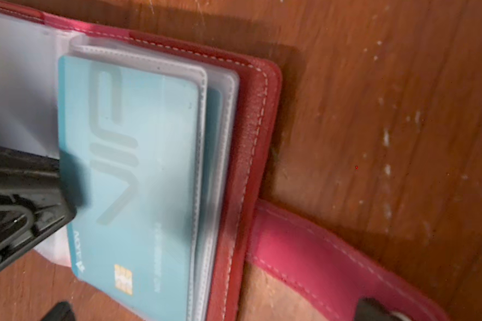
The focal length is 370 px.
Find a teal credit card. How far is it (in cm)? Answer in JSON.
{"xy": [128, 113], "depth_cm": 11.0}
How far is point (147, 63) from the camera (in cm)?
10.5
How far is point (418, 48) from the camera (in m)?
0.094
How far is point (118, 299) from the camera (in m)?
0.134
